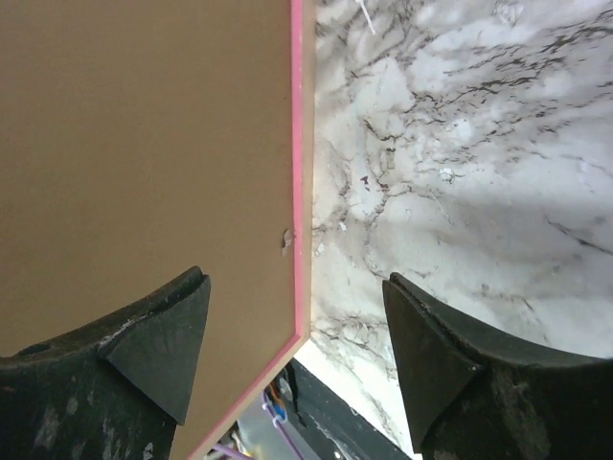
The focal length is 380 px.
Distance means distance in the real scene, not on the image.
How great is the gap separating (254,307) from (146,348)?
0.18 meters

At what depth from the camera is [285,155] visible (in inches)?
9.76

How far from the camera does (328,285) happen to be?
0.31 m

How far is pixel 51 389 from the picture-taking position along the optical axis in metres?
0.06

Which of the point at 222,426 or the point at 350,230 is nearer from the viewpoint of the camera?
the point at 350,230

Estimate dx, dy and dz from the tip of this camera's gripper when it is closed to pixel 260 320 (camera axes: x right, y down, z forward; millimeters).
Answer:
(-31, 46, 132)

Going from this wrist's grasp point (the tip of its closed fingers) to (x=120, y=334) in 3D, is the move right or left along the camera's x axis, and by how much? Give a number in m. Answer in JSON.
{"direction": "left", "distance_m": 0.037}

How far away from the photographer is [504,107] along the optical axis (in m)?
0.15

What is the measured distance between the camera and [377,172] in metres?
0.22

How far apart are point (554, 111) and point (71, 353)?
16.0cm

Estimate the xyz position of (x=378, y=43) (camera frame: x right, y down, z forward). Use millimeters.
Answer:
(35, -97, 190)

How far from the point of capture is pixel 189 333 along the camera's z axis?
12.6 centimetres

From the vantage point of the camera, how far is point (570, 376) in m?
0.04

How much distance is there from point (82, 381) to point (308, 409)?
0.41 meters

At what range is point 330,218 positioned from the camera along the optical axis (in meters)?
0.28

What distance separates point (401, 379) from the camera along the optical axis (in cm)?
12.1

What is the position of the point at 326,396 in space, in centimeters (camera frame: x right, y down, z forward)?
(1.7, 16.8, 38.5)

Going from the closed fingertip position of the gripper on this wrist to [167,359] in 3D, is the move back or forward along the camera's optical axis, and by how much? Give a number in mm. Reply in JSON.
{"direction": "back", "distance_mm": 42}

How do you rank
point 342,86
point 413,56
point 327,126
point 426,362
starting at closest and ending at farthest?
1. point 426,362
2. point 413,56
3. point 342,86
4. point 327,126

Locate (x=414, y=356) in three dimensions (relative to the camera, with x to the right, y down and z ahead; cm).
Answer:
(2.9, 3.5, 10.5)

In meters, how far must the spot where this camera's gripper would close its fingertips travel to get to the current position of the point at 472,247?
0.09

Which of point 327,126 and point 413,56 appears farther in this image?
point 327,126

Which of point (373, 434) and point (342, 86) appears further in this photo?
point (373, 434)

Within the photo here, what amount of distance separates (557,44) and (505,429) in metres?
0.13

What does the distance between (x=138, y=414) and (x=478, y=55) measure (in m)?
0.17

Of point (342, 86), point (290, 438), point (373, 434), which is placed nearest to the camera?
point (342, 86)

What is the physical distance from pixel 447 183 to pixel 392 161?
38mm
